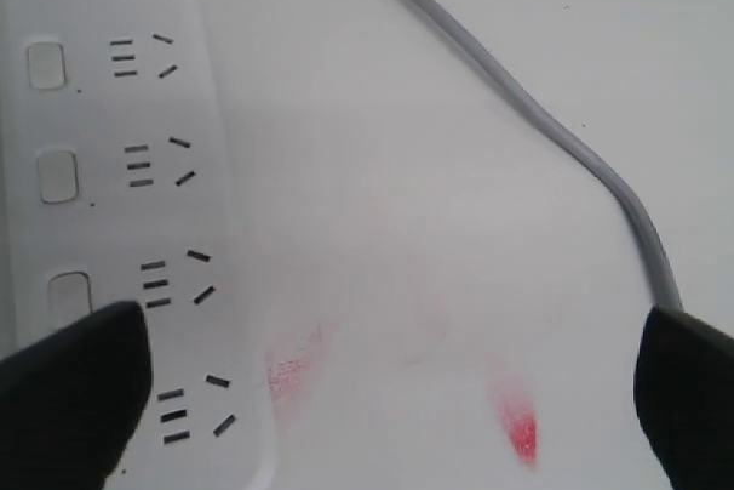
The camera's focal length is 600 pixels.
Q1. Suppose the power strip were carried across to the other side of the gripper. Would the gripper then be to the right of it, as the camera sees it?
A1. no

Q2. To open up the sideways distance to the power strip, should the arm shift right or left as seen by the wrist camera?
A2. right

